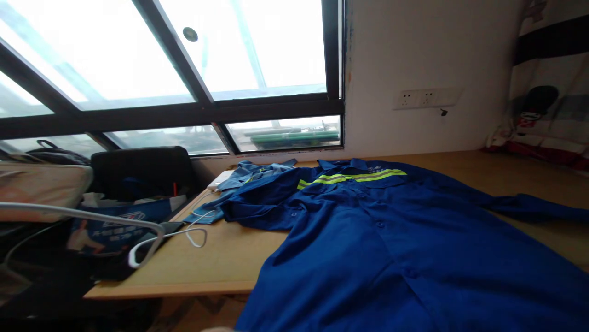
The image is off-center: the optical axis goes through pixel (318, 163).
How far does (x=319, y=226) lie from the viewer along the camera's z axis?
0.361 metres

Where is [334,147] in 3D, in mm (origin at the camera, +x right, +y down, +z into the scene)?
(84, -116, 763)

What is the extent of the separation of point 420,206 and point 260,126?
54.29 inches

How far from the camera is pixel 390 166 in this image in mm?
632

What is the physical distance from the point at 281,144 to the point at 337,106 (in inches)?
15.36

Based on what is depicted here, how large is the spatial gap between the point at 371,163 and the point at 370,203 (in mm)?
310

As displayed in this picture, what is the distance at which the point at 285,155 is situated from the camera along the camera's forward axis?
0.770 meters

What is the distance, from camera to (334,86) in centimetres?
57.8

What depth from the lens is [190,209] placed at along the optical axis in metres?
0.485

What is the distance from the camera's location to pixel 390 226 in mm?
329

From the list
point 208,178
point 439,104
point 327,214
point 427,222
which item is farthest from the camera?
point 208,178

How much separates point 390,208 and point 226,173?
2.297ft

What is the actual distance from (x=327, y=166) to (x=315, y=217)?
1.022 ft

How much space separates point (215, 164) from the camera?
2.522ft

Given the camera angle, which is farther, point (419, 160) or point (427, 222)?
point (419, 160)

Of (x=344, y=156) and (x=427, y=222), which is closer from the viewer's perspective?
(x=427, y=222)

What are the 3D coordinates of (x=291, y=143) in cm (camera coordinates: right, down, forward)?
(-15.1, -15.0, 78.5)

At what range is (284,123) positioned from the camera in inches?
50.93

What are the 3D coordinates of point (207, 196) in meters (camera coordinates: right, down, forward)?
(-0.417, 0.160, 0.535)

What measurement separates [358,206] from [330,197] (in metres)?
0.099

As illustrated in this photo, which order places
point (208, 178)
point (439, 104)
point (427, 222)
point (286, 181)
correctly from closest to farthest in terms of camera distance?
point (427, 222)
point (286, 181)
point (439, 104)
point (208, 178)

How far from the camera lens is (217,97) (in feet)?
2.004

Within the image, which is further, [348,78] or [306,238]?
[348,78]
